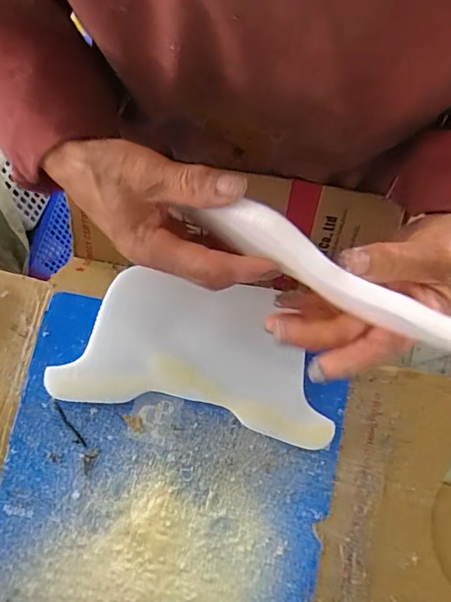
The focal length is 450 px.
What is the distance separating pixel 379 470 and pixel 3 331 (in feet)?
1.252

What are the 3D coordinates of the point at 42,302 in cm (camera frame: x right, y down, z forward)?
(-18.2, 0.1, 45.2)

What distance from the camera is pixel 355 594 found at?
398 millimetres

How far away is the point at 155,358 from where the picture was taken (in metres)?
0.424

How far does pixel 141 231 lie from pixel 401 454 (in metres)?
0.314

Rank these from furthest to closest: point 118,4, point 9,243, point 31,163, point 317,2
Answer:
point 9,243 > point 31,163 > point 118,4 > point 317,2

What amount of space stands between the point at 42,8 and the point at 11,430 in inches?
13.80

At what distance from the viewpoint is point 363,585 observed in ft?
1.308

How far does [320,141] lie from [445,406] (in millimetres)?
270

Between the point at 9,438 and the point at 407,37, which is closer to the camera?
the point at 407,37

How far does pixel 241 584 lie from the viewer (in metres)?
0.397

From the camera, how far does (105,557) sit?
401 mm

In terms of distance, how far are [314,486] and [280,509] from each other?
37 mm

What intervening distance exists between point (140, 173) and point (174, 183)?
2.3 cm

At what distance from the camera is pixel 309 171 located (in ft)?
1.354

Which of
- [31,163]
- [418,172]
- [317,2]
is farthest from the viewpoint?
[418,172]

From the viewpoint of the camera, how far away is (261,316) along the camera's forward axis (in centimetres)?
44.0

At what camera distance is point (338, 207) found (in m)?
0.446

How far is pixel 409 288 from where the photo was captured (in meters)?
0.286

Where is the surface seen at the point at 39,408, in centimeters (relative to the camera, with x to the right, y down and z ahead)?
(-17.5, 10.1, 42.9)

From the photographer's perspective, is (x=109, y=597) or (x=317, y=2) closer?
(x=317, y=2)

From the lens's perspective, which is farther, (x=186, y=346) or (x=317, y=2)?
(x=186, y=346)

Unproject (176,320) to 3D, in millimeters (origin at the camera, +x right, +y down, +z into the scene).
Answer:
(-47, 18, 435)
